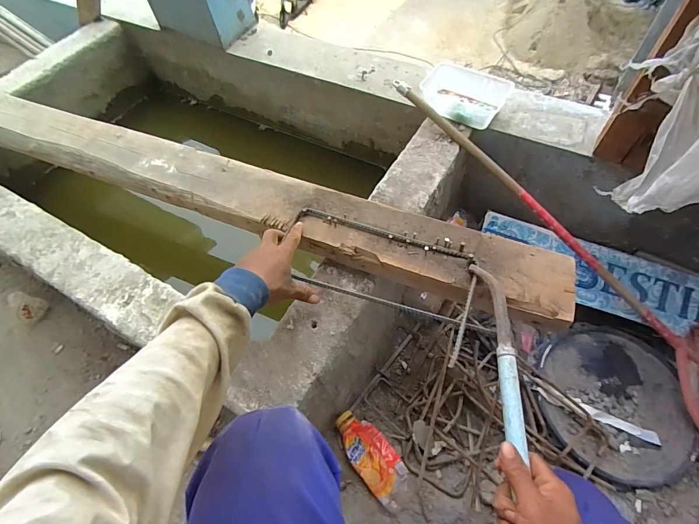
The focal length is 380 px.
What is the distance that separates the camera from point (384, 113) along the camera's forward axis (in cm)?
89.5

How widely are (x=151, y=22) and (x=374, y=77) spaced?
70.2 cm

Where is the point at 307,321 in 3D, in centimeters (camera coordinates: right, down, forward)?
(-6.6, 9.3, 59.5)

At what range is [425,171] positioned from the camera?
736 mm

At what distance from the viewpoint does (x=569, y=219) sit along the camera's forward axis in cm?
84.6

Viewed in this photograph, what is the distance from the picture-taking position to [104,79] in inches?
45.33

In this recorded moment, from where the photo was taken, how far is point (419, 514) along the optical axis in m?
0.676

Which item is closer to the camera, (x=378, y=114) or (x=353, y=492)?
(x=353, y=492)

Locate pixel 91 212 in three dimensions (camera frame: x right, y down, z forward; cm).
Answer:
(-83.6, -16.2, 123.5)

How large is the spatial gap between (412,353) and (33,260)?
767mm

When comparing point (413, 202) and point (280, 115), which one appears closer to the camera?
point (413, 202)

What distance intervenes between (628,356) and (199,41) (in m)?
1.302

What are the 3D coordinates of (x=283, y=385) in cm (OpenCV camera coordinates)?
(-9.4, 17.7, 54.6)

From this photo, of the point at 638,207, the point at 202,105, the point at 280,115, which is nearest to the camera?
the point at 638,207

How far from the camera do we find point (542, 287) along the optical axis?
53.3cm

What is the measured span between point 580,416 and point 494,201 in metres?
0.508

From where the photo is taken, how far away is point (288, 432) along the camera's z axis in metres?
0.419

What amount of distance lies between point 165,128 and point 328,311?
3.390 ft

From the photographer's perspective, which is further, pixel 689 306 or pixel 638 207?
pixel 689 306

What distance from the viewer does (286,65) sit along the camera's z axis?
954 millimetres

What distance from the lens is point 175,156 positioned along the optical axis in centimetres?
72.9

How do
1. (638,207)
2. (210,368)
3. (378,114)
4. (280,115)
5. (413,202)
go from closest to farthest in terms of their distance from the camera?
(210,368), (638,207), (413,202), (378,114), (280,115)

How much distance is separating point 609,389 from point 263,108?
43.46 inches
